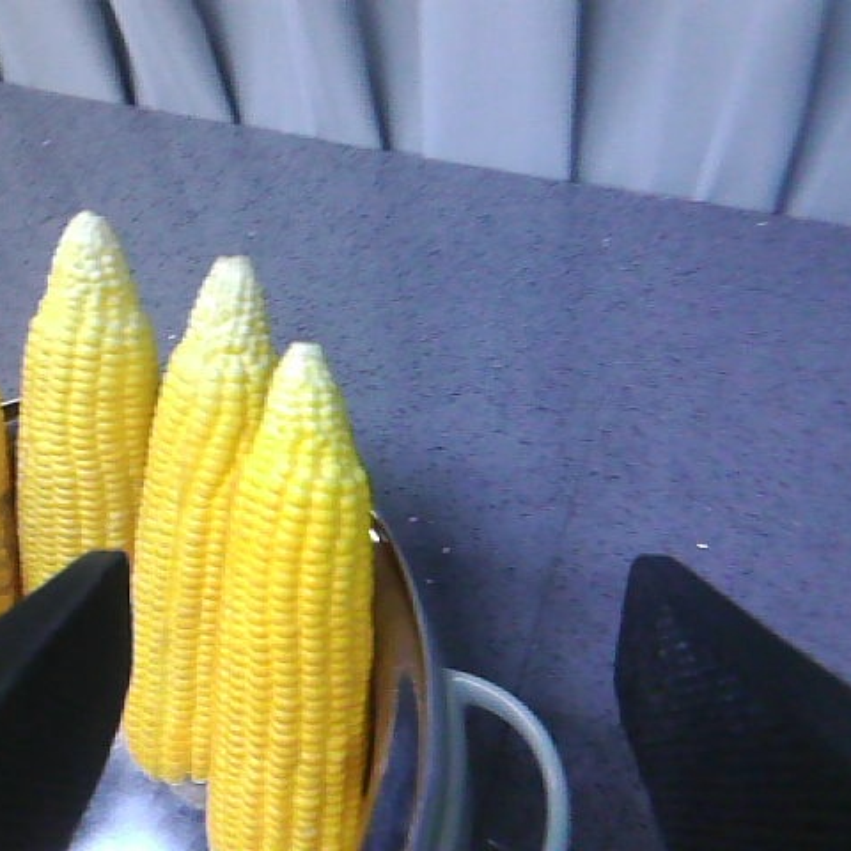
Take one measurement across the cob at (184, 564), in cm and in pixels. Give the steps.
True span ≈ 18.0 cm
Endpoints: (151, 774), (234, 258)
Span in the image = √((234 - 151)² + (774 - 258)²) = 523 px
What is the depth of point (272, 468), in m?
0.236
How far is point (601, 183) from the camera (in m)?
0.573
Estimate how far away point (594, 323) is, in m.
0.501
